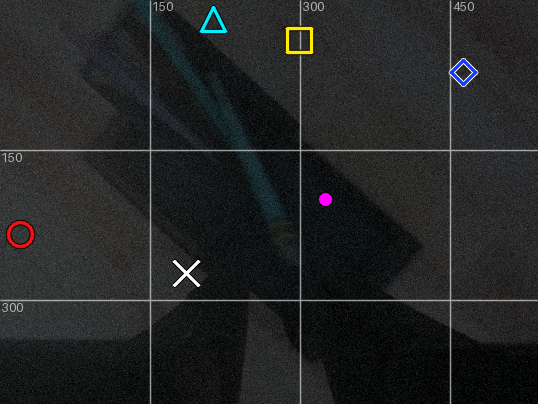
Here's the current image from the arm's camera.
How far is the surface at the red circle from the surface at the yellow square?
26.6 cm
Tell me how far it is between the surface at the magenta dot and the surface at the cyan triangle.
15.7 cm
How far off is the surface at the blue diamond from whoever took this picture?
27.3 cm
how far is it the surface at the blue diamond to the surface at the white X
25.5 cm
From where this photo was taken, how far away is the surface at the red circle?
27.9 cm
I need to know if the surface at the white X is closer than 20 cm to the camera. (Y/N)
N
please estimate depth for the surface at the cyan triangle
26.7 cm
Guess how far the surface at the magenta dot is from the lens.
27.8 cm
